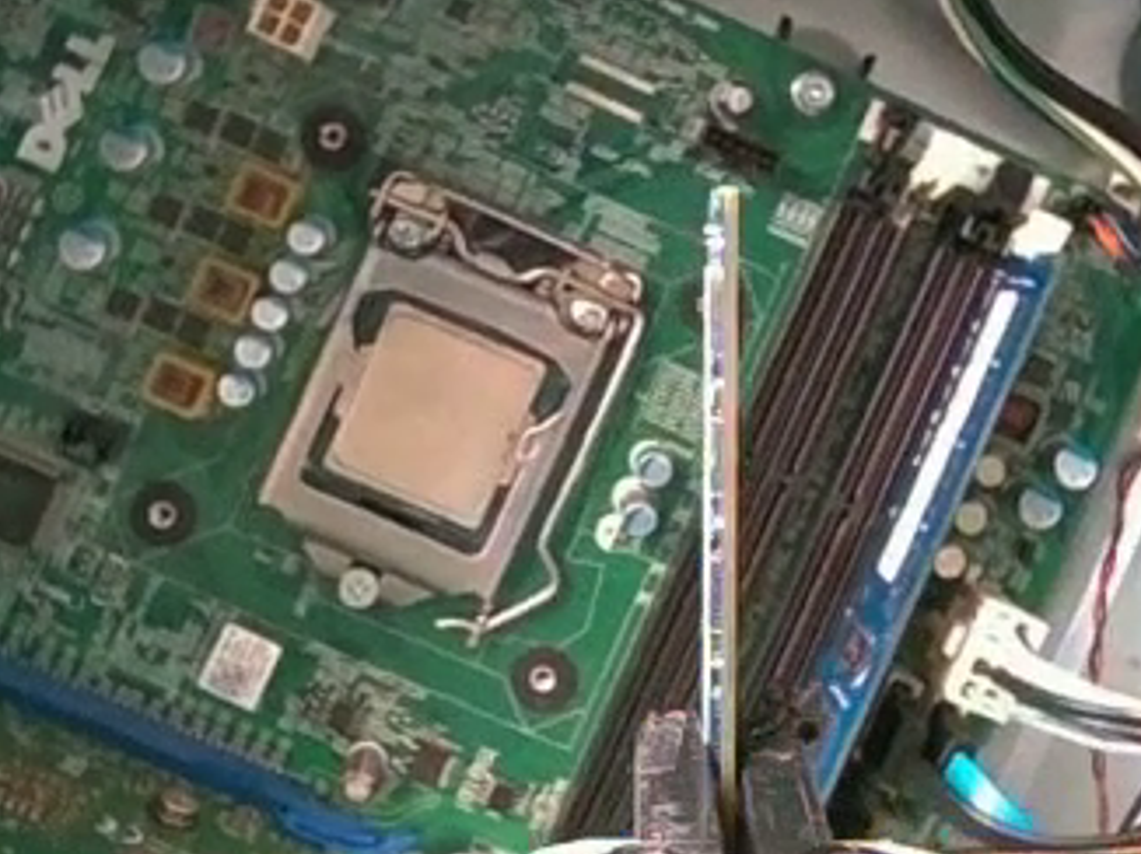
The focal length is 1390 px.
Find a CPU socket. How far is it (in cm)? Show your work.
Pixel: (467, 379)
Endpoints: (382, 589), (524, 227)
Apparent span = sqrt((524 - 382)^2 + (589 - 227)^2) = 389 px
Actual span: about 7.0 cm
Distance from the camera = focal length * actual span / apparent span = 1390 * 7.0 / 389 = 25.0 cm
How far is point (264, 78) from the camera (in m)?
0.251
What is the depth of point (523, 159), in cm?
25.4
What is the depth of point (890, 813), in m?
0.242
